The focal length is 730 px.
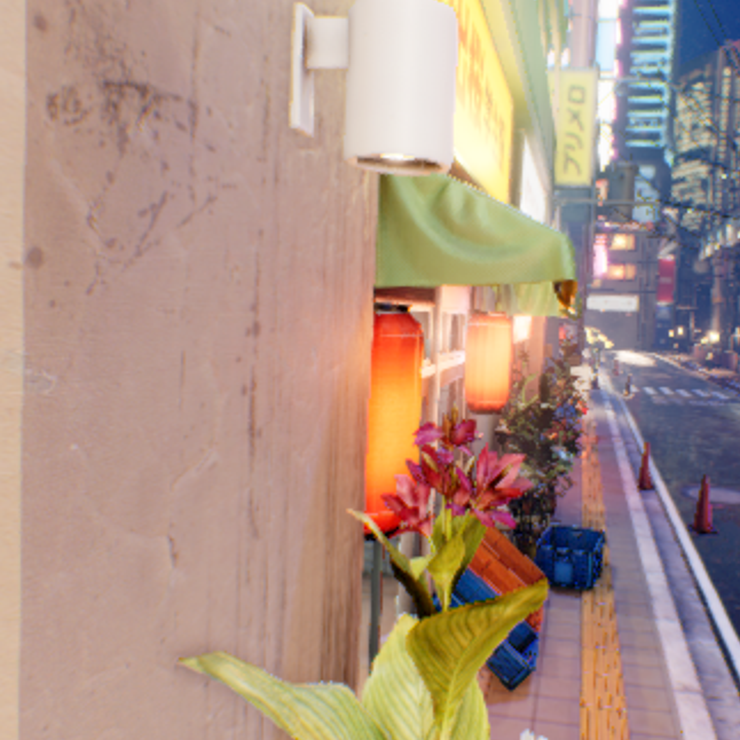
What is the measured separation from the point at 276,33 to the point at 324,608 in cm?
178

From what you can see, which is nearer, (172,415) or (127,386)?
(127,386)

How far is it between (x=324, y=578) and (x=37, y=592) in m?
1.39

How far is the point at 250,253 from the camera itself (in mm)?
1848

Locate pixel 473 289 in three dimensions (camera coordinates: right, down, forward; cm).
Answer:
(109, -82, 741)

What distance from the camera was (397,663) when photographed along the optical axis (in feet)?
7.02

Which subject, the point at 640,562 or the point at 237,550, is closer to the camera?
the point at 237,550

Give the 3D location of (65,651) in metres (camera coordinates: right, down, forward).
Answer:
(-0.49, 0.46, 1.30)

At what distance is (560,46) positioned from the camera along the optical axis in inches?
588

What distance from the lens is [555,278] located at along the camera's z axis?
2741mm

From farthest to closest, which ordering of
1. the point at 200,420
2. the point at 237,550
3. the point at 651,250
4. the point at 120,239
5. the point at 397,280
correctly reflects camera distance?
the point at 651,250
the point at 397,280
the point at 237,550
the point at 200,420
the point at 120,239

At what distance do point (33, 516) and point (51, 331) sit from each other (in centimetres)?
28

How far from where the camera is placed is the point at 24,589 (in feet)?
3.94

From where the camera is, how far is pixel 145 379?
1.46 metres

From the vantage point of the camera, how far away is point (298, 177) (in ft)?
6.89

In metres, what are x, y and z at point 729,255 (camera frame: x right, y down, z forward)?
(21.32, -6.77, 40.59)

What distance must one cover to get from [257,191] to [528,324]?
12428 mm

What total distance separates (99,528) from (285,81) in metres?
1.23

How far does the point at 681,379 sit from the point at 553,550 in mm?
33928

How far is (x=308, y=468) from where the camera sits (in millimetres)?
2315

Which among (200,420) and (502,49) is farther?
(502,49)

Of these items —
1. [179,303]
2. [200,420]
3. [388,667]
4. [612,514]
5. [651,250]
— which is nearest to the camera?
[179,303]

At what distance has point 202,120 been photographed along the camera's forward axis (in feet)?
5.23
